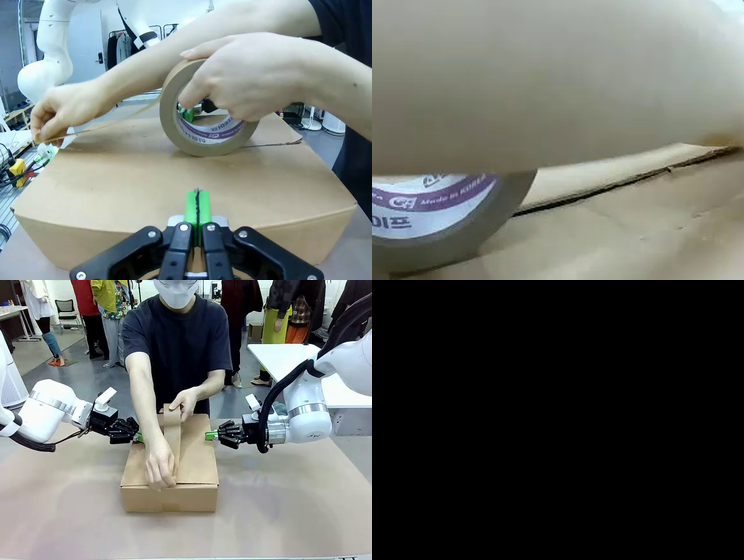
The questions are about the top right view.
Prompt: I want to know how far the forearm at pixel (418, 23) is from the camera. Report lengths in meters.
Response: 0.090 meters.

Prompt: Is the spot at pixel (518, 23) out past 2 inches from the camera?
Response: Yes.

